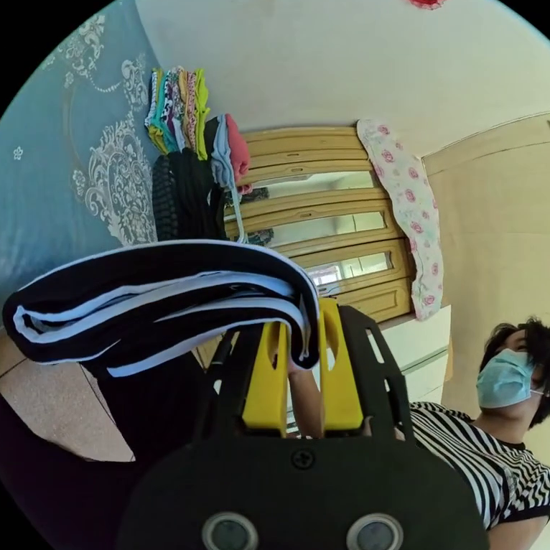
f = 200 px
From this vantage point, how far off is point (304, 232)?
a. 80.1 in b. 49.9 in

a

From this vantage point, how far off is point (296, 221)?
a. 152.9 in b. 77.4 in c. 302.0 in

b

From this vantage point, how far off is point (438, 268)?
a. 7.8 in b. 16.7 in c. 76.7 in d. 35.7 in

c

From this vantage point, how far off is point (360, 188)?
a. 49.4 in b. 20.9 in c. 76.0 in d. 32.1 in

c

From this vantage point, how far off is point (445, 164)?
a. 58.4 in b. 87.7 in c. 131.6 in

b

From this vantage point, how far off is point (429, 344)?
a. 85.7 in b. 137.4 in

a

